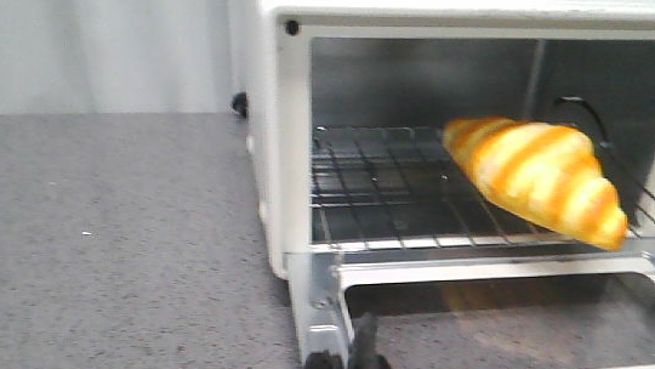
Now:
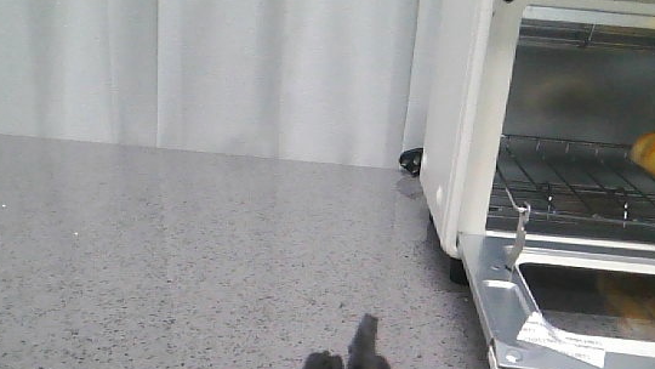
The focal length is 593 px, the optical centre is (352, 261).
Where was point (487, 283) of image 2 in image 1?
[311, 329]
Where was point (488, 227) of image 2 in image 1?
[313, 241]
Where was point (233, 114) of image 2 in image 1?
[30, 68]
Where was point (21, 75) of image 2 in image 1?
out of view
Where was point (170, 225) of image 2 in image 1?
out of view
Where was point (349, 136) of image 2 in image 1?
[173, 81]
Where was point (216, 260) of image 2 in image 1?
[33, 304]
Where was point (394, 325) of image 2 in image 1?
[229, 368]
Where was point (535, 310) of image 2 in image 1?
hidden
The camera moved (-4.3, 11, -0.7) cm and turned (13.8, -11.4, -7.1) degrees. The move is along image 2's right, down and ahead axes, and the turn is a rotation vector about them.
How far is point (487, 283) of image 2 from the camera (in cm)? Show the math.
Match in image 1: (311, 329)
Lens distortion: small
With the camera's turn undone = (311, 329) rotated by (-13.8, 11.4, 7.1) degrees = (413, 483)
Shift in y = 483 − 283 = 200 px
Pixels from centre = 483 − 261 = 222 px
Depth = (focal length × move down − pixels from centre × move ahead) / shift = (593 × 11 − 222 × (-0.7)) / 200 = (6523 − (-155.4)) / 200 = 6678.4 / 200 = 33.4 cm
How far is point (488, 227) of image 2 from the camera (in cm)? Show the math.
Match in image 1: (313, 241)
Lens distortion: small
With the camera's turn undone = (313, 241) rotated by (-13.8, 11.4, 7.1) degrees = (426, 389)
Shift in y = 389 − 227 = 162 px
Pixels from centre = 389 − 261 = 128 px
Depth = (focal length × move down − pixels from centre × move ahead) / shift = (593 × 11 − 128 × (-0.7)) / 162 = (6523 − (-89.6)) / 162 = 6612.6 / 162 = 40.8 cm
